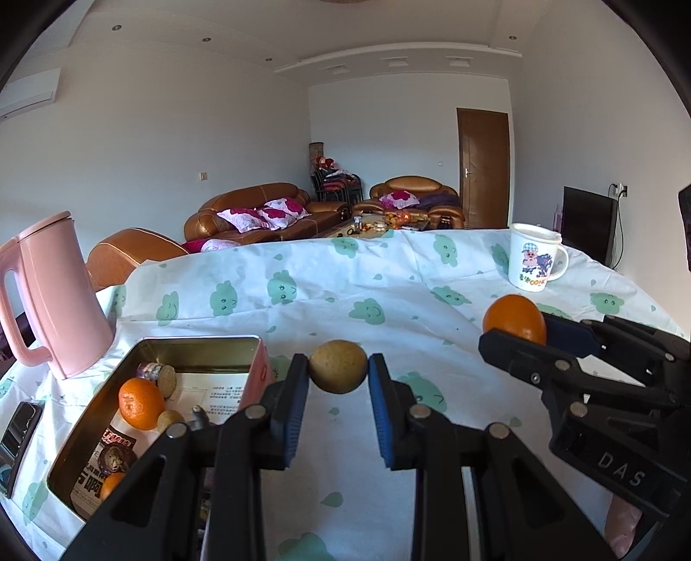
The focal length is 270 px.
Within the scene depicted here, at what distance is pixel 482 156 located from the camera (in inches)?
133.63

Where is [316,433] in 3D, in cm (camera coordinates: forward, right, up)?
(17.9, -1.6, -10.3)

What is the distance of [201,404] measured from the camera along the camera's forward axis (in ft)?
0.660

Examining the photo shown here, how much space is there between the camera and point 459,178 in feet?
12.129

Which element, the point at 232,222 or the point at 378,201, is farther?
the point at 378,201

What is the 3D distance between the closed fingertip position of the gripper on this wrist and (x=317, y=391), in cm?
10.1

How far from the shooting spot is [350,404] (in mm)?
203

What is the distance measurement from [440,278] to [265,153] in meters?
3.680

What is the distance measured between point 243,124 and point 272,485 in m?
3.738

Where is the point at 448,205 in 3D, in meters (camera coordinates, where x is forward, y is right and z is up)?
(3.287, 1.528, 1.251)

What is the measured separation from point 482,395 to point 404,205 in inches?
135.54

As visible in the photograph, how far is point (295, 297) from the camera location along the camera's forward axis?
377 mm

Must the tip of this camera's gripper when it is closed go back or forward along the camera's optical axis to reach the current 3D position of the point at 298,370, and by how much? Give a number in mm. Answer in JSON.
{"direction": "back", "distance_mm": 28}

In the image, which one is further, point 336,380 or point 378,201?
point 378,201

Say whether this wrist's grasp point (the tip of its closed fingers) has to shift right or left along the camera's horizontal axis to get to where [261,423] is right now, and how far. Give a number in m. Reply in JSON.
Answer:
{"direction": "left", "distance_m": 0.024}

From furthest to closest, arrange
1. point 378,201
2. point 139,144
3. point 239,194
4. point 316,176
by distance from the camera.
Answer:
point 316,176 → point 378,201 → point 239,194 → point 139,144

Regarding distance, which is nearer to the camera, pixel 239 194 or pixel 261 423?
pixel 261 423

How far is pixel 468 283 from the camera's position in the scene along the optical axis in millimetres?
391

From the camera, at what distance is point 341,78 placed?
347.4 cm

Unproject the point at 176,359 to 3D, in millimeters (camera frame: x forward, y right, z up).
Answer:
(235, -171, -67)

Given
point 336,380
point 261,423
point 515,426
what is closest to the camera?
point 261,423

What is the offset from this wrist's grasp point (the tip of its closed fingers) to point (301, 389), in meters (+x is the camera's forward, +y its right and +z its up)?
(-0.032, -0.014, -0.002)

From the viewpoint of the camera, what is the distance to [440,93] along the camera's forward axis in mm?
3142

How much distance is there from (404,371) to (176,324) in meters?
0.310

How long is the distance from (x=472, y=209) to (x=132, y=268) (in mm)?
4483

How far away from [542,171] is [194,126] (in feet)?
14.222

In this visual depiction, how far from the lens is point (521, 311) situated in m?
0.110
